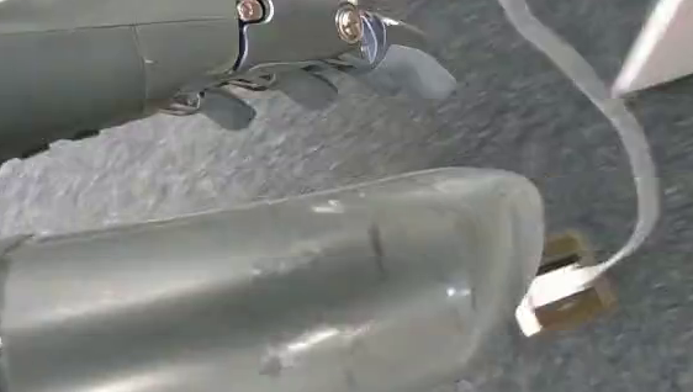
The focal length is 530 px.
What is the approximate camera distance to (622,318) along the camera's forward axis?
73.2 cm

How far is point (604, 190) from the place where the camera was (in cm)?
77.4

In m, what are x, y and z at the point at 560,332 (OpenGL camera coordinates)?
(0.289, -0.186, -0.729)

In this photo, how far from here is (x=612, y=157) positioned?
30.92 inches

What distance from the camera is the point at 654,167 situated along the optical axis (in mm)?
780

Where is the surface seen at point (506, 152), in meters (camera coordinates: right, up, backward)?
(0.230, 0.063, -0.791)

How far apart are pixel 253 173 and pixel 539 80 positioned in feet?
1.475

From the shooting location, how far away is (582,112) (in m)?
0.802

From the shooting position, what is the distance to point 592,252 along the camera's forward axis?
753 mm

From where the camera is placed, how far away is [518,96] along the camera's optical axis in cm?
81.1

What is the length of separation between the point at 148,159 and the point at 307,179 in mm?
253

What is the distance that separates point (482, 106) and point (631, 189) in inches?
9.37

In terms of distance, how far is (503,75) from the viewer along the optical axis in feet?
2.690

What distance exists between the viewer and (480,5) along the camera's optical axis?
0.849 m

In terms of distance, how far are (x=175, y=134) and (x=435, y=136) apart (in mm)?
399

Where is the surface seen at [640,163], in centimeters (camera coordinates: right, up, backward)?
(41.6, 4.5, -78.1)

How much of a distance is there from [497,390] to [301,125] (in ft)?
1.541

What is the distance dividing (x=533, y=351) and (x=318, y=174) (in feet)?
1.274
